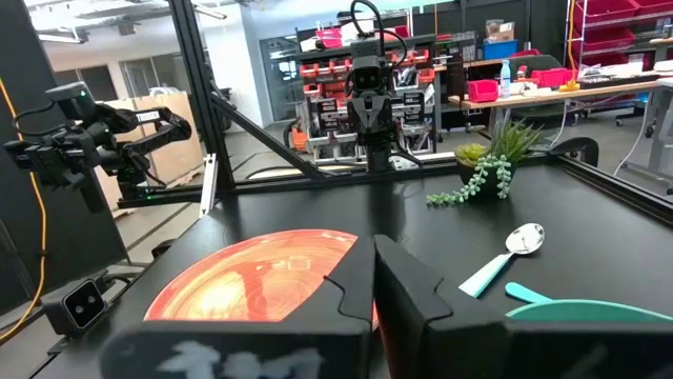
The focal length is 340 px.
Query: how much to nudge the hand left or right for the red plate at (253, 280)
Options: left 12.0 centimetres | right 12.0 centimetres
Result: left 12.0 centimetres
Query: how far to strafe and how far to raise or lower to aim at the handle at (473, 284)
Options: right 13.4 centimetres, then up 16.4 centimetres | left 13.4 centimetres, then up 16.4 centimetres | left 13.4 centimetres, then down 16.4 centimetres | right 13.4 centimetres, then down 16.4 centimetres
Result: right 13.4 centimetres, then down 16.4 centimetres
Query: How far must the arm move sideways so the gripper is aligned with the spoon at (524, 241)?
Options: right 22.1 centimetres | left 22.1 centimetres
Result: right 22.1 centimetres
Query: Along the approach vector, what's the offset from the TCP to the spoon at (524, 241)?
Options: 41.3 centimetres | 27.3 centimetres | 18.1 centimetres
Result: 27.3 centimetres
Query: how far ahead of the gripper tips is the red plate along its axis
Options: 15.7 centimetres | 9.3 centimetres | 26.7 centimetres
Result: 26.7 centimetres
Query: How far is the handle at (473, 284) beyond where the jaws currently end, along the gripper axis?
Options: 20.5 centimetres | 30.6 centimetres
Result: 20.5 centimetres
